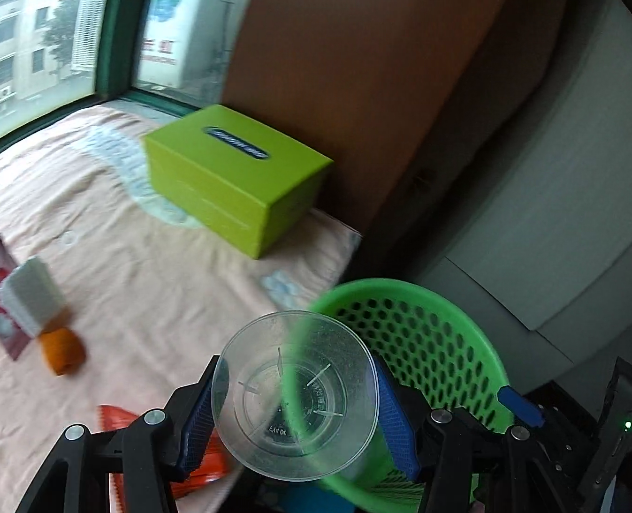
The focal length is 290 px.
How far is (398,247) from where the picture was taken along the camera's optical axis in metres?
0.832

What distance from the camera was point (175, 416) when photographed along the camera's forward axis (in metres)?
0.069

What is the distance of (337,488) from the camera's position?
0.162m

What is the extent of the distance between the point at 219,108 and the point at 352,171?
22.3cm

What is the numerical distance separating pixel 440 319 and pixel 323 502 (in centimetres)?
32.6

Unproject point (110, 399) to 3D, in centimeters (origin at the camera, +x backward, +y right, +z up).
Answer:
(-17.7, -17.4, -11.7)

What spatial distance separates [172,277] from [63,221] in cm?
19.3

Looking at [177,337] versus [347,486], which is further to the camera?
[177,337]

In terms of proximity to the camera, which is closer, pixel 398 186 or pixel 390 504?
pixel 390 504

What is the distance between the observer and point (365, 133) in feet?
1.177

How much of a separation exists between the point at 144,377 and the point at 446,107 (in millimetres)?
447

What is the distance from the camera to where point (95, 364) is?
0.623ft

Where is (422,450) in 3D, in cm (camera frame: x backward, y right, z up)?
(-6.0, 2.9, -5.0)

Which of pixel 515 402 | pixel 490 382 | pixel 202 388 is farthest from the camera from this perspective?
pixel 490 382

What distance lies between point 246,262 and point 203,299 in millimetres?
73

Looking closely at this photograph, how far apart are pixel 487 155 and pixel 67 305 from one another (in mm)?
813

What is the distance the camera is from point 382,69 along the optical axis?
0.981 ft

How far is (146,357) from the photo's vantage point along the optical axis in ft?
0.708

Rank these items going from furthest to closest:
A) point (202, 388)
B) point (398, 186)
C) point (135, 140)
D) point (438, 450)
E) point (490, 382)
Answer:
point (135, 140) → point (398, 186) → point (490, 382) → point (202, 388) → point (438, 450)

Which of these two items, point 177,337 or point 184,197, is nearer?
point 177,337

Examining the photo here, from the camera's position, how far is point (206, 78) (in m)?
0.845

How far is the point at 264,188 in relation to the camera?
0.951ft

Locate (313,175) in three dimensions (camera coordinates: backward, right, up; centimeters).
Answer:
(-34.0, -0.2, 9.8)
